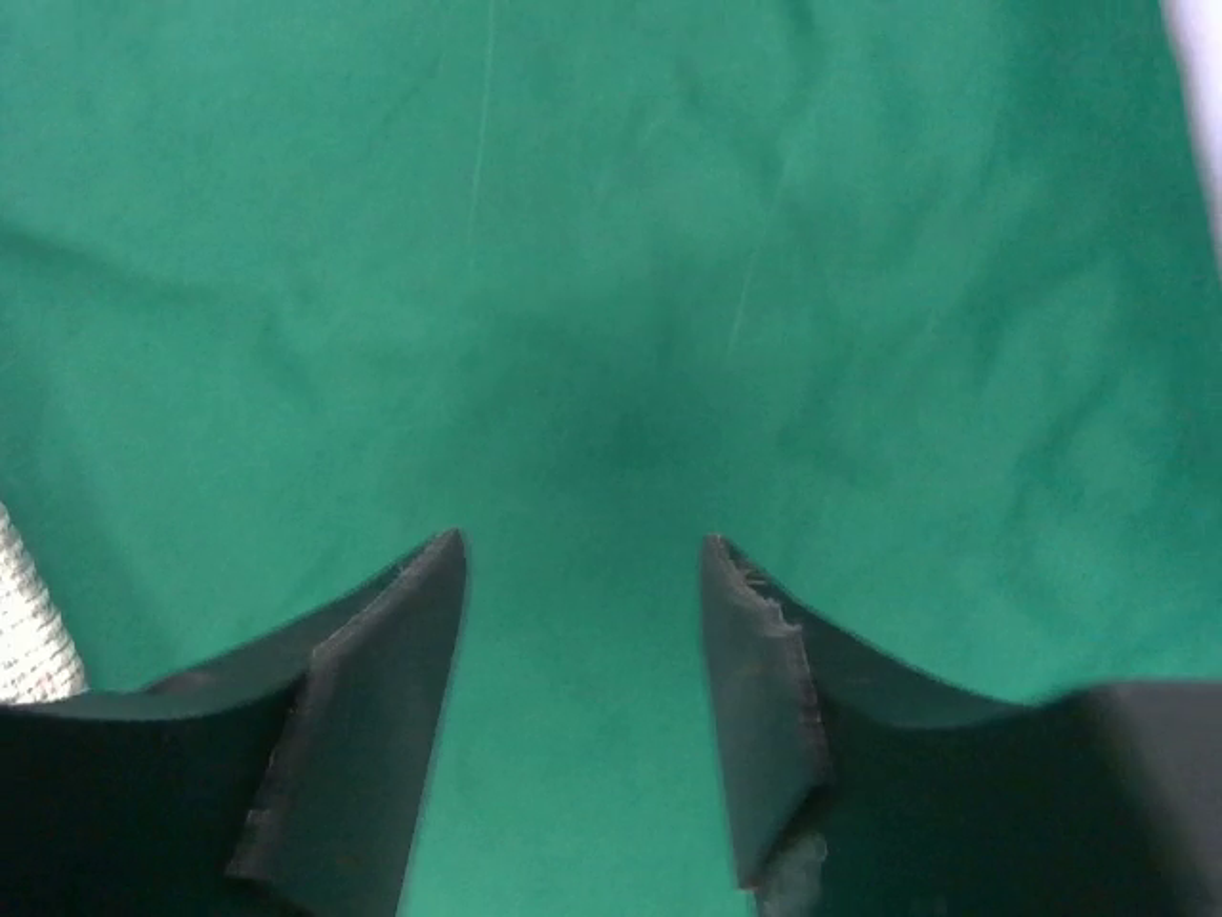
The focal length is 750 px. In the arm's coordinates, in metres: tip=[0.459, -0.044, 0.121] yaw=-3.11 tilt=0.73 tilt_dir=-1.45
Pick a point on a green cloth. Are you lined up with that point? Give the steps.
Green cloth: at (837, 285)
Going straight down, the gripper lands at: (616, 469)
Error right in the image: about 0.069 m
Error up in the image: about 0.061 m
Image right, in the arm's axes = (cos(yaw), sin(yaw)) = (cos(-3.11), sin(-3.11)) = (-1.000, -0.032)
Image up, in the arm's axes = (-sin(yaw), cos(yaw)) = (0.032, -1.000)
Move = error right * image right + error up * image up = 0.069 * (-1.000, -0.032) + 0.061 * (0.032, -1.000) = (-0.067, -0.063) m
Goal = tip + move = (0.459, -0.044) + (-0.067, -0.063) = (0.392, -0.107) m
Length of the move = sqrt((-0.067)^2 + (-0.063)^2) = 0.092 m
Lined up (within 0.02 m)? 0.092 >= 0.02, so no
